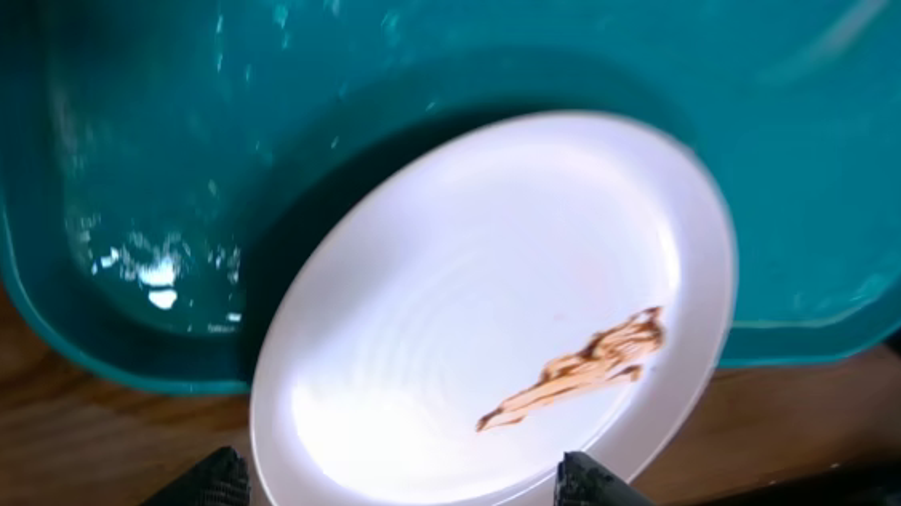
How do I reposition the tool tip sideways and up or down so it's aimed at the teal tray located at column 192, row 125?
5.5cm left and 5.1cm up.
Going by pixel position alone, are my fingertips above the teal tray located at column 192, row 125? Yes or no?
No.
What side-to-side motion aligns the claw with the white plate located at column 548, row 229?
Should be 5.4cm right.
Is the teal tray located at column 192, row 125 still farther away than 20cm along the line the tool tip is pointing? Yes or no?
no
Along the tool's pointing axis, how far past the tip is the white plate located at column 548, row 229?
Around 11.1cm to go.
